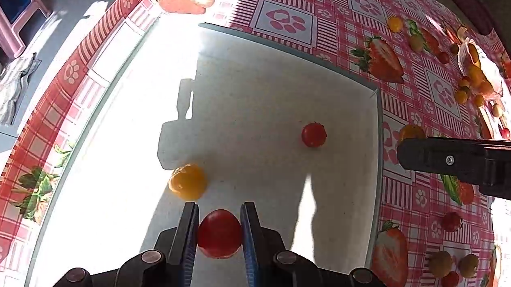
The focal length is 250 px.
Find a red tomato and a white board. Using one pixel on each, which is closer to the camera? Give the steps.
Red tomato: at (220, 229), depth ~ 11.2 cm
White board: at (220, 101), depth ~ 20.0 cm
Compare the depths: 11.2 < 20.0
Answer: red tomato
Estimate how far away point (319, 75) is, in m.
0.201
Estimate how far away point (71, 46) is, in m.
0.936
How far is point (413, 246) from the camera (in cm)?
16.4
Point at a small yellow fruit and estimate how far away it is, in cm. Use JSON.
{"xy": [396, 24], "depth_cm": 26.5}
